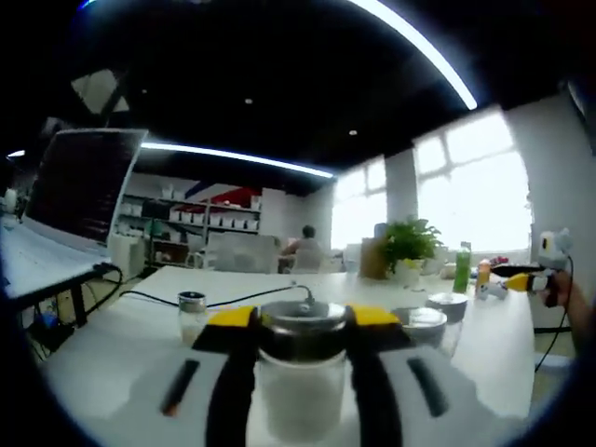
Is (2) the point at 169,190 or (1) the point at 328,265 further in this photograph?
(2) the point at 169,190

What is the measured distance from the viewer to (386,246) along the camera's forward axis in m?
1.019

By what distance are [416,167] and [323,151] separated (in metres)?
1.930

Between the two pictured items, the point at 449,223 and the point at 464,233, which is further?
the point at 449,223

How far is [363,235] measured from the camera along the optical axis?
369.6 cm

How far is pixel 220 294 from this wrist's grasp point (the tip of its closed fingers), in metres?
0.544

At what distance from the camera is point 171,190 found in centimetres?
421.0

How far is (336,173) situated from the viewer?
4.622 metres

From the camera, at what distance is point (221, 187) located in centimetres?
502.8

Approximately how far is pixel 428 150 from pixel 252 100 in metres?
2.633

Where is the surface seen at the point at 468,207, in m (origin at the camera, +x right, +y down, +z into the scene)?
(2.087, -0.172, 1.792)

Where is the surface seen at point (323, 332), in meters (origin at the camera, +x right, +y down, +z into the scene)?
(0.010, 0.055, 0.083)

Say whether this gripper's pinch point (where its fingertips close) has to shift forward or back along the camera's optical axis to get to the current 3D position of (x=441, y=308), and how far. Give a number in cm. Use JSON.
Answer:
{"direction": "forward", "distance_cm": 2.4}

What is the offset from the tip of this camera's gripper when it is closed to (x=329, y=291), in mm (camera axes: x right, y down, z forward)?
(108, 239, 638)

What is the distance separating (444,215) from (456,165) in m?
0.729

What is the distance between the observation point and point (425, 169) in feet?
8.181

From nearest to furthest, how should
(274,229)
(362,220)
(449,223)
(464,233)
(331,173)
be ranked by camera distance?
1. (464,233)
2. (449,223)
3. (362,220)
4. (331,173)
5. (274,229)

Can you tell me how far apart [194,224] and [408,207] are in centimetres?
481.3

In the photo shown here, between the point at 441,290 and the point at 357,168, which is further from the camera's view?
the point at 357,168

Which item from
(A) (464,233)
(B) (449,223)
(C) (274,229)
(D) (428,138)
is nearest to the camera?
(A) (464,233)

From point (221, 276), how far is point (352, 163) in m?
3.930

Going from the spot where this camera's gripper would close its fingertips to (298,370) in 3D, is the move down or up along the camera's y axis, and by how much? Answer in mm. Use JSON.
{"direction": "down", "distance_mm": 26}

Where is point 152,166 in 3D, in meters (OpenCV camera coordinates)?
(-4.252, -1.532, 4.075)

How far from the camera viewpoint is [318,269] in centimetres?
271.9

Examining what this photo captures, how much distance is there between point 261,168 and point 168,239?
3.175m

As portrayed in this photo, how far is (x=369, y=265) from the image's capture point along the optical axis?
111.7cm

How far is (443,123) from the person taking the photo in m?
2.054
